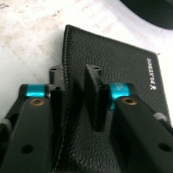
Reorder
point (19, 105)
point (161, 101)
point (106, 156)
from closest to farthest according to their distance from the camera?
point (19, 105) < point (106, 156) < point (161, 101)

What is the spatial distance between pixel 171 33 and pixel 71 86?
18.0 centimetres

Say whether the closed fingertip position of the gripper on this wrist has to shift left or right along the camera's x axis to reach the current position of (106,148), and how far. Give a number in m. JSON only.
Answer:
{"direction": "right", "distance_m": 0.022}

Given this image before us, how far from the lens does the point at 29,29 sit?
0.13m

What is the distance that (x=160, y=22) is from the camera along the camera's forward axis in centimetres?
20.8

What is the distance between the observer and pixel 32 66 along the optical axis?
11.6 cm

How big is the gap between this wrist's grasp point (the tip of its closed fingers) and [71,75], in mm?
15

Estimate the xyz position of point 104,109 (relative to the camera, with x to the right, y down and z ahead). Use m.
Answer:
(0.009, 0.012, 0.087)

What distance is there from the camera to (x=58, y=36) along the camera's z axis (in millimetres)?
139

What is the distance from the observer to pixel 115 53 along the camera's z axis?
0.458 ft

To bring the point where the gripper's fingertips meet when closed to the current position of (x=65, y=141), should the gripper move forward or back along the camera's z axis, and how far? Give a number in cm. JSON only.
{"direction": "back", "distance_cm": 2.5}

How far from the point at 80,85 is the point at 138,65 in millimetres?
62

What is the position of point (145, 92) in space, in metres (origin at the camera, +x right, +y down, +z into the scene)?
(0.046, 0.005, 0.135)

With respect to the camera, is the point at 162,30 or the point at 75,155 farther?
the point at 162,30

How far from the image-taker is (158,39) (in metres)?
0.20

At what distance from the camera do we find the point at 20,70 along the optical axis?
11.1 centimetres

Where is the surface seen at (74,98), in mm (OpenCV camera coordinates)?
(-8, 8, 101)

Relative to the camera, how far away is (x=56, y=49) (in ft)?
0.43

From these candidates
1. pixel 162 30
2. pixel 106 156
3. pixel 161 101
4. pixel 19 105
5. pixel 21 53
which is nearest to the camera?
pixel 19 105

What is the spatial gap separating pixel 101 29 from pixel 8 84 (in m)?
0.11

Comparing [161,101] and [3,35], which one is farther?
[161,101]

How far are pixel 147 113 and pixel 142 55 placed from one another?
9.8 cm

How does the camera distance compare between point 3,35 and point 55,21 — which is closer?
point 3,35

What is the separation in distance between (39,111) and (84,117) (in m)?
0.04

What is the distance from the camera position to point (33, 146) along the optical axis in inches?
1.89

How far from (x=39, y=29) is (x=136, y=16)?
129mm

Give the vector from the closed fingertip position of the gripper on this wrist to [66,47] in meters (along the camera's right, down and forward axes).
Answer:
(-0.005, -0.035, 0.005)
